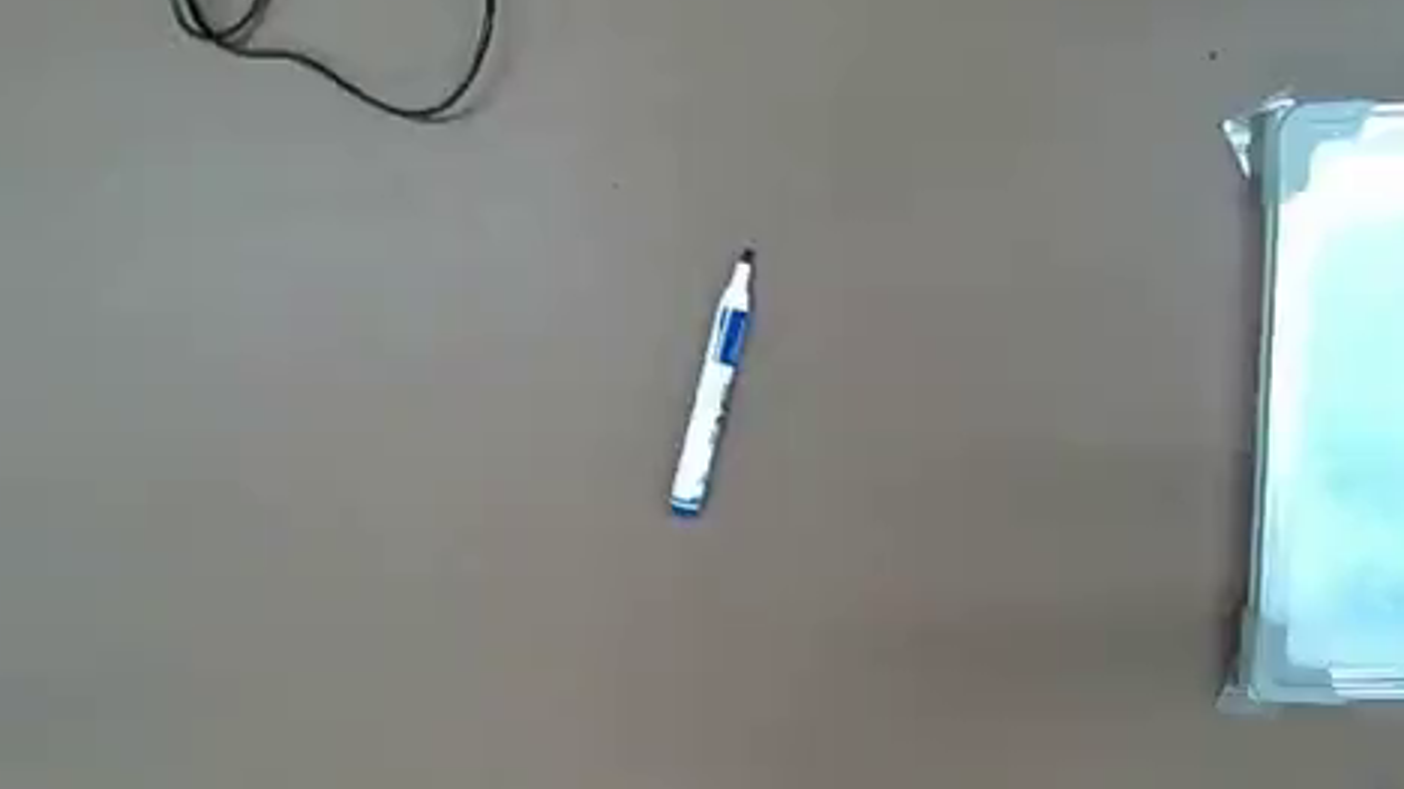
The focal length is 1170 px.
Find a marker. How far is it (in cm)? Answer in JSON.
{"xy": [736, 301], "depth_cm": 57.9}
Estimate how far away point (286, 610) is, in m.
0.62
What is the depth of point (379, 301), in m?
0.60
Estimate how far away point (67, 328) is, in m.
0.60
